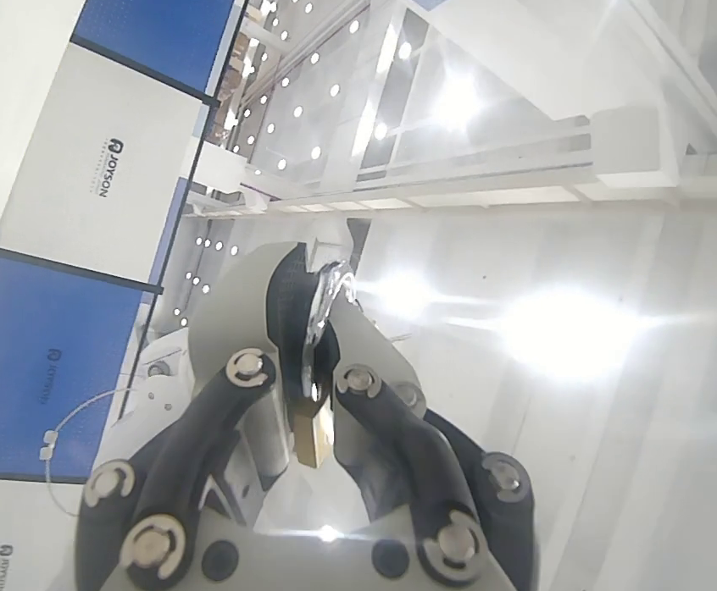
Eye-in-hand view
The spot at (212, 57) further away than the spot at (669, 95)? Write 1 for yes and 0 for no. 0
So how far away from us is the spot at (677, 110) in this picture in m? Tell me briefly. Maybe 4.07 metres.
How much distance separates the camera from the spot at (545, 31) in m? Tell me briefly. Approximately 3.34 metres.
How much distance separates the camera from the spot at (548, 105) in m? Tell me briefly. About 4.30 metres.
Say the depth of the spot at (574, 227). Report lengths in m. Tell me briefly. 5.22 metres or so.
